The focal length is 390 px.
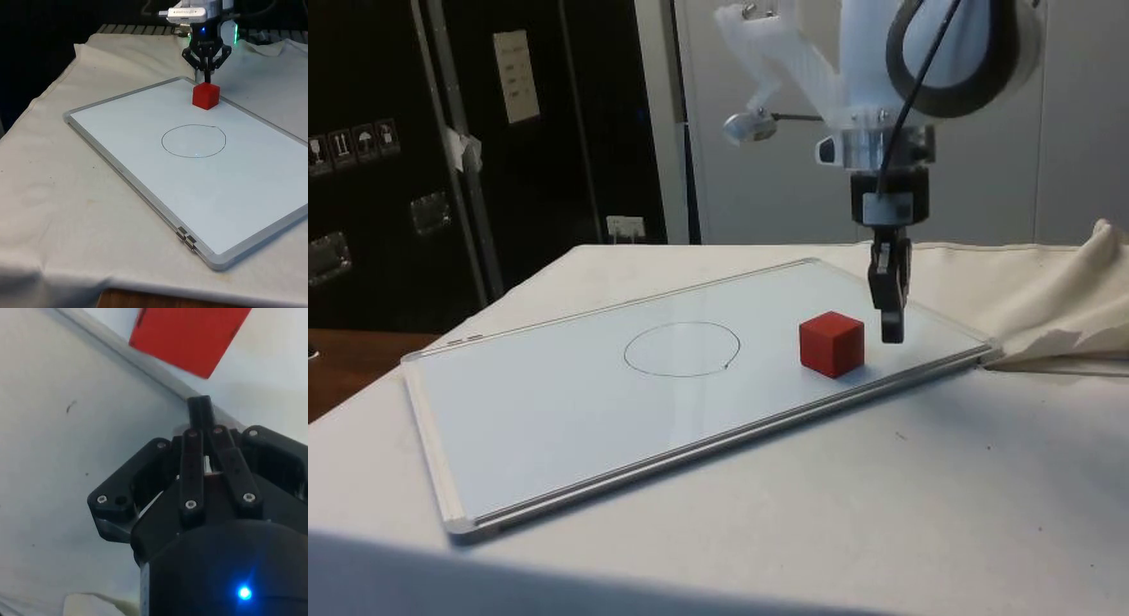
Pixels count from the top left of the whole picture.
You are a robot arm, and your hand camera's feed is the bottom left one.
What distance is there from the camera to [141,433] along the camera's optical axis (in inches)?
13.24

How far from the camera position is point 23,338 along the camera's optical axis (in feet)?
0.940

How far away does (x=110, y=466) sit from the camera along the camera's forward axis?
36.8cm

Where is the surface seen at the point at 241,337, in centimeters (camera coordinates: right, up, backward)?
(5.8, 8.3, -26.4)

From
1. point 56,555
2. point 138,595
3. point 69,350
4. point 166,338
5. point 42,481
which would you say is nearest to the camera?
point 166,338

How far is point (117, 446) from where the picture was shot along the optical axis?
1.145ft

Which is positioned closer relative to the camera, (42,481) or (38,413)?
(38,413)

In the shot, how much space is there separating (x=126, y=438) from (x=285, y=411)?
0.133m

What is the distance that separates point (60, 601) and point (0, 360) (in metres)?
0.375

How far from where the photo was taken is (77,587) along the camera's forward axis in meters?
0.525

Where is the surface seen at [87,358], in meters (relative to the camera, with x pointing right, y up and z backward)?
(-0.050, 0.077, -0.292)

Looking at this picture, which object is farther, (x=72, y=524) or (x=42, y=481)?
(x=72, y=524)

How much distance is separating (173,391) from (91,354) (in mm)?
66

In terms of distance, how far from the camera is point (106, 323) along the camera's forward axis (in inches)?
10.46

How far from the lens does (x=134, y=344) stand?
214mm

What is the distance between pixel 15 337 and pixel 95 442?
0.352 ft

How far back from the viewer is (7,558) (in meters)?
0.490

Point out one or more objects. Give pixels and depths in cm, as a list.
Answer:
- cube (189,337): 20.7 cm
